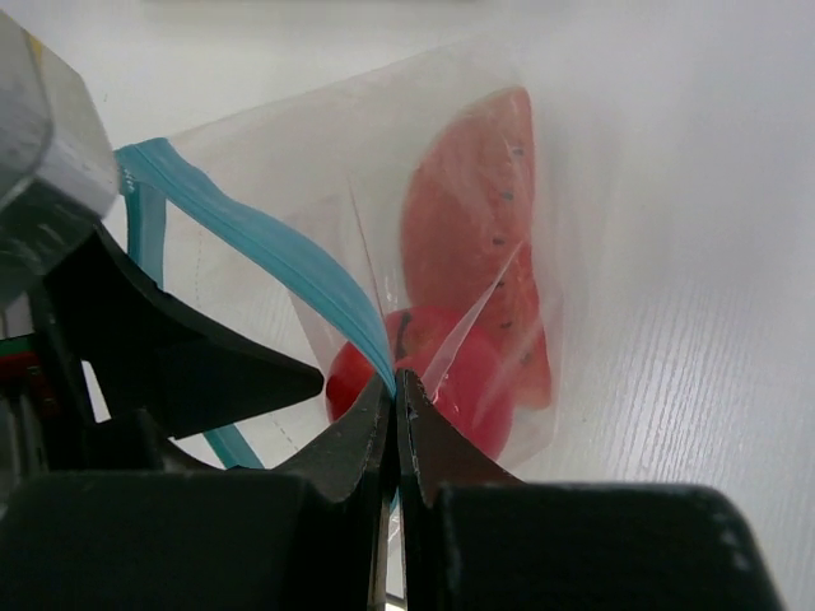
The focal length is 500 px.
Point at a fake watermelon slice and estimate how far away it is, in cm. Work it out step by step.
Pixel: (471, 191)
Edges: (401, 256), (530, 247)
Size in pixels = sqrt((530 - 401)**2 + (256 - 247)**2) = 129 px
True size ~ 7.1 cm
Depth = focal length * true size / size in pixels = 500 * 7.1 / 129 = 27.5 cm
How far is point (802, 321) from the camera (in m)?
0.240
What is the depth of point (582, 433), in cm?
26.7
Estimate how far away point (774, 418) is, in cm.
24.2
